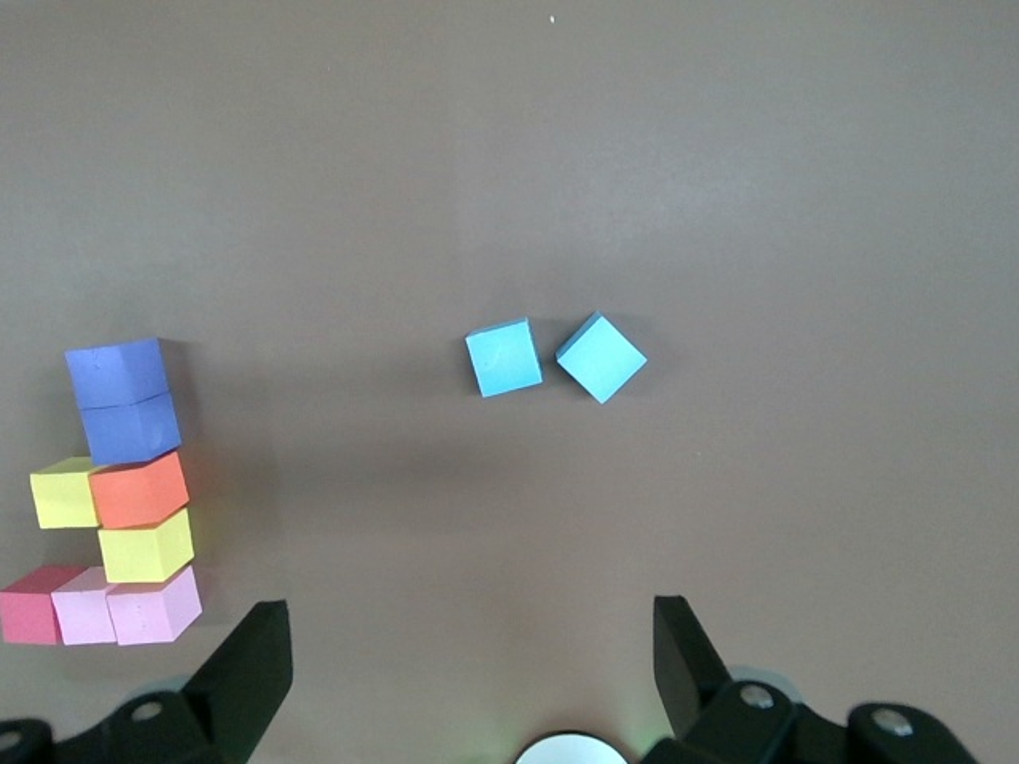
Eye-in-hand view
**Question:** Turning the picture 90 degrees clockwise into portrait, which half would hold the orange block at (136, 494), the top or bottom?
a. top b. bottom
**Answer:** a.

**Question:** Suppose I mirror this picture across its vertical axis. Would the purple block at (150, 613) then appear on the right or left?
a. right b. left
**Answer:** a.

**Question:** Printing this photo line by line beginning at the top, would the light blue block at (599, 357) start printing earlier than the carried block at (139, 556)?
a. yes b. no
**Answer:** a.

**Question:** Sliding the carried block at (139, 556) away from the light blue block at (599, 357)? Push it right or left, as the camera sees it?
a. right b. left
**Answer:** b.

**Question:** Looking at a see-through print of this image from the printed side, is the light blue block at (599, 357) to the left or right of the orange block at (136, 494)?
a. right b. left
**Answer:** a.

